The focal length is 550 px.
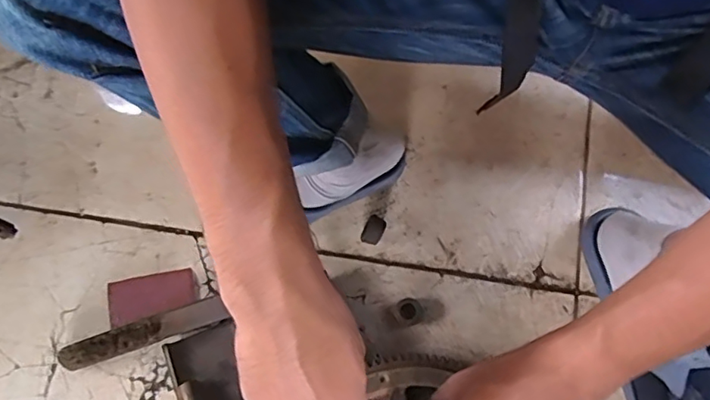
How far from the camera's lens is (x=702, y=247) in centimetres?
30.5

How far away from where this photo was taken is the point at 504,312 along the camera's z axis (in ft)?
2.08

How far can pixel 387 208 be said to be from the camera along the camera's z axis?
2.194ft

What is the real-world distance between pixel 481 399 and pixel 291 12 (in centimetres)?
27.9

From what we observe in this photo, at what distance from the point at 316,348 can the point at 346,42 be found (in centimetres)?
21.4

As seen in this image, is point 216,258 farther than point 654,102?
No

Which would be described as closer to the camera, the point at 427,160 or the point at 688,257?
the point at 688,257

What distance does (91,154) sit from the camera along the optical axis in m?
0.69

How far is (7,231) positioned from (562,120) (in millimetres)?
604

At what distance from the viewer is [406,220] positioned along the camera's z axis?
66.5 cm

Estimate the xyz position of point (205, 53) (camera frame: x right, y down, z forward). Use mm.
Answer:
(-64, -63, 235)

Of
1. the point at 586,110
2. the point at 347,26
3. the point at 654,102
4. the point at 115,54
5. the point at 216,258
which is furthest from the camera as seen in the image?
the point at 586,110

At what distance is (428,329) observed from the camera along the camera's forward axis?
0.63m

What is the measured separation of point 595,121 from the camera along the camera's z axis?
26.83 inches

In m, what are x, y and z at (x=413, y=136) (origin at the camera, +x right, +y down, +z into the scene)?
(0.074, -0.080, 0.688)

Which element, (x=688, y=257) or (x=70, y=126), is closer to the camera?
(x=688, y=257)

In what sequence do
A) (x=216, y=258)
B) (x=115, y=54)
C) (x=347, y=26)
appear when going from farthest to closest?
(x=347, y=26) > (x=115, y=54) > (x=216, y=258)

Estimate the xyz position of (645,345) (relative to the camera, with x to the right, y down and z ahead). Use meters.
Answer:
(0.169, 0.085, 0.318)

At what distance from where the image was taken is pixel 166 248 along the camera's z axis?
2.167ft

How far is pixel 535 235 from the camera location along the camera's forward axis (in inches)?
25.61

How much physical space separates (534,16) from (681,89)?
112 mm

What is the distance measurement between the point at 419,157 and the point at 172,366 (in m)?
0.38

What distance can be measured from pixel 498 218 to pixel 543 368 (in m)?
0.32
